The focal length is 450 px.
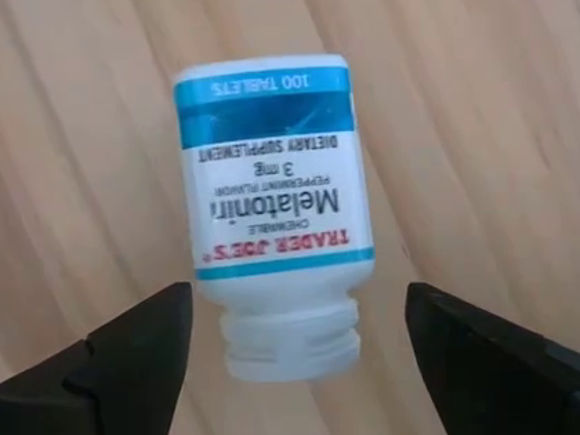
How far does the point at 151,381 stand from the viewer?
0.250 feet

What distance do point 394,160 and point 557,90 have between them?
0.072 meters

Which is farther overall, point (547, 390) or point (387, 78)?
point (387, 78)

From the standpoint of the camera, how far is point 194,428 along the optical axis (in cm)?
15.2

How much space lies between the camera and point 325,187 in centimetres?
10.0

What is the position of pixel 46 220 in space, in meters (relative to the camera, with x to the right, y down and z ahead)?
(-0.082, 0.001, 0.145)

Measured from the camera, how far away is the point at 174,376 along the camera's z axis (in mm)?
90

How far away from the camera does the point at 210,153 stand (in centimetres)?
9.6

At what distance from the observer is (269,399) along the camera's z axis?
157mm

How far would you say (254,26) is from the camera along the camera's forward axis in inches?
6.28

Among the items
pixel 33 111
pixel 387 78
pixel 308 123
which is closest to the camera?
pixel 308 123

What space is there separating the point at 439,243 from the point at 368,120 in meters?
0.053

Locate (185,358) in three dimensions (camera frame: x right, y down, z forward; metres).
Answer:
(-0.023, 0.032, 0.098)

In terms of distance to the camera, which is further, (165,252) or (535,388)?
(165,252)

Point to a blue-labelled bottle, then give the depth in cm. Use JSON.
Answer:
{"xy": [275, 213], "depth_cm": 9.7}

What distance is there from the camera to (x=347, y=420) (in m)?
0.162

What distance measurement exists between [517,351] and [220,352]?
10.5 centimetres

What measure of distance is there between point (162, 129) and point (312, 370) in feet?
0.316
